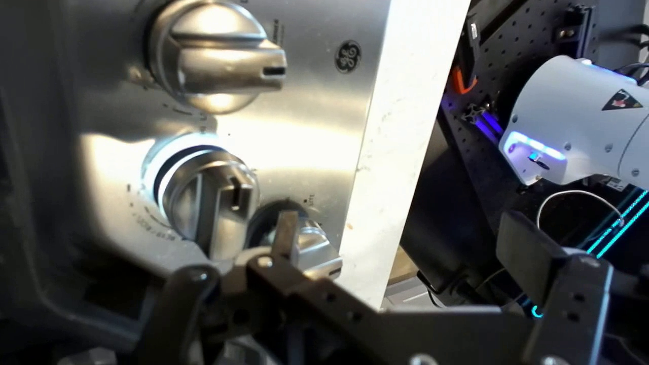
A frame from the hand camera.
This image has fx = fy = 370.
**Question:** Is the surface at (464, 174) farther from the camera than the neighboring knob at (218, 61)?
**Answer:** yes

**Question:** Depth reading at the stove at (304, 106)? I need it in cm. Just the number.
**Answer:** 19.3

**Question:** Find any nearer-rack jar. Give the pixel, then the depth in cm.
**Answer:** no nearer-rack jar in this image

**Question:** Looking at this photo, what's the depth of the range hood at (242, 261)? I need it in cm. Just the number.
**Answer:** no range hood in view

